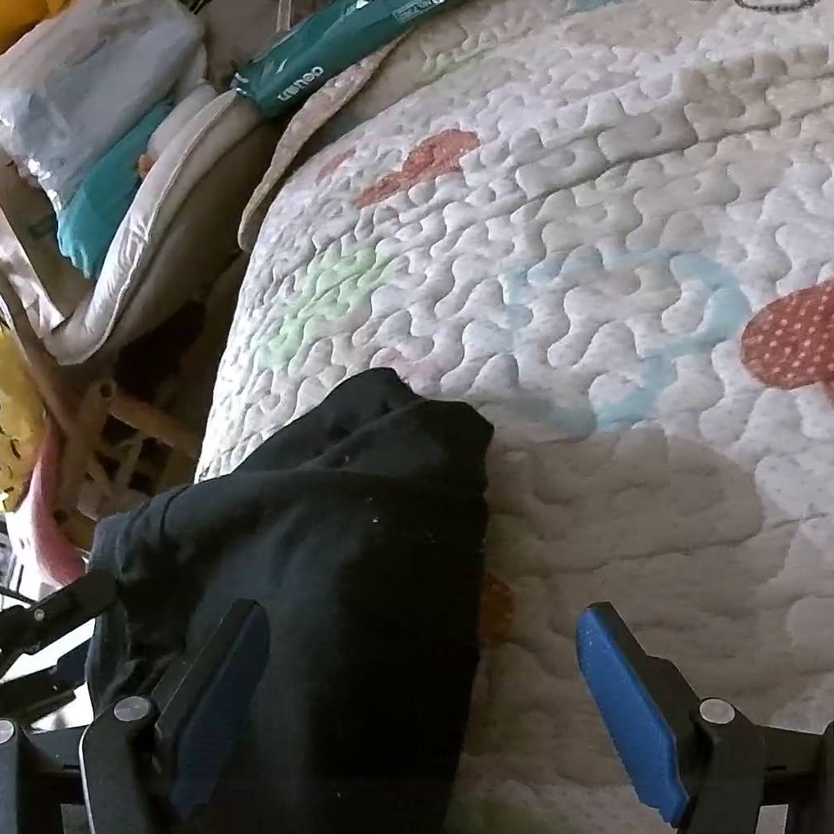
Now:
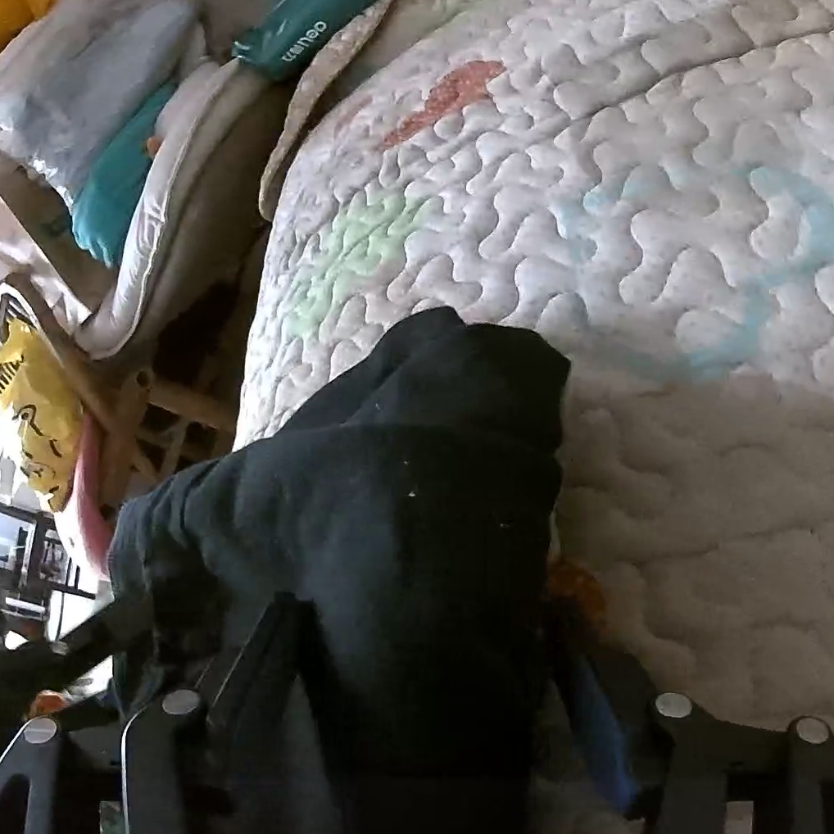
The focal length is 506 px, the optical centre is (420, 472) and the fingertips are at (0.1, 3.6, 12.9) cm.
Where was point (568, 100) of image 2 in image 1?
[528, 180]
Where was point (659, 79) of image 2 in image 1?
[609, 167]
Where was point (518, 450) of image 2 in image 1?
[451, 497]
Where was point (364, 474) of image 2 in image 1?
[320, 512]
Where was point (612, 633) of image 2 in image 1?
[518, 630]
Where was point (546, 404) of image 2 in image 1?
[475, 460]
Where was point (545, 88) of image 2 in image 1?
[509, 168]
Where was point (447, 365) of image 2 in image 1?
[393, 432]
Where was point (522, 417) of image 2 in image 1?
[454, 472]
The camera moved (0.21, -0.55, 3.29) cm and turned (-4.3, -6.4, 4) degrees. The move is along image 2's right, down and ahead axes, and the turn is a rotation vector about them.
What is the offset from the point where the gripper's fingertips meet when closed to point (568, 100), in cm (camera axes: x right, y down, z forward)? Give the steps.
Match in image 1: (528, 180)
Lens distortion: too large to triangulate
Depth: about 16.9 cm
Right of the camera: about 6.5 cm
Down from the camera: about -16.2 cm
From the fingertips = (right, down, depth) - fingertips = (6.5, -16.2, 16.9) - (0.1, 3.6, 12.9) = (6.4, -19.8, 4.0) cm
Between the fingers? no
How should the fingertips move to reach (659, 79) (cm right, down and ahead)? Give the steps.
Match in image 1: (609, 167)
Lens distortion: too large to triangulate
Depth: about 14.3 cm
Right of the camera: about 9.8 cm
Down from the camera: about -16.3 cm
From the fingertips = (right, down, depth) - fingertips = (9.8, -16.3, 14.3) - (0.1, 3.6, 12.9) = (9.7, -19.9, 1.4) cm
Between the fingers? no
